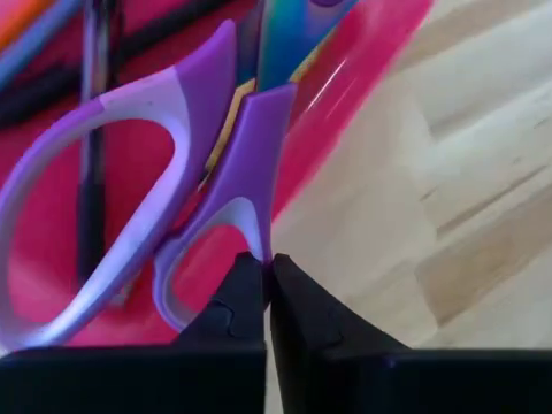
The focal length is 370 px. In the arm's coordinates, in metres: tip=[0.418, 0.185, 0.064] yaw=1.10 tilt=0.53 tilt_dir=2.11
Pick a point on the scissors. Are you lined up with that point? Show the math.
Scissors: pixel (179, 98)
Where the gripper would land: (225, 265)
Offset right in the image ≈ -0.030 m
Offset up in the image ≈ 0.043 m
Image right, in the arm's axes = (cos(yaw), sin(yaw)) = (cos(1.10), sin(1.10)) = (0.454, 0.891)
Image up, in the arm's axes = (-sin(yaw), cos(yaw)) = (-0.891, 0.454)
Move = offset right × image right + offset up × image up = -0.030 × (0.454, 0.891) + 0.043 × (-0.891, 0.454) = (-0.052, -0.007) m
Goal = tip + move = (0.418, 0.185) + (-0.052, -0.007) = (0.366, 0.178) m
Distance to move = √((-0.052)² + (-0.007)²) = 0.052 m
Lined up (within 0.02 m)? 0.052 ≥ 0.02, so no
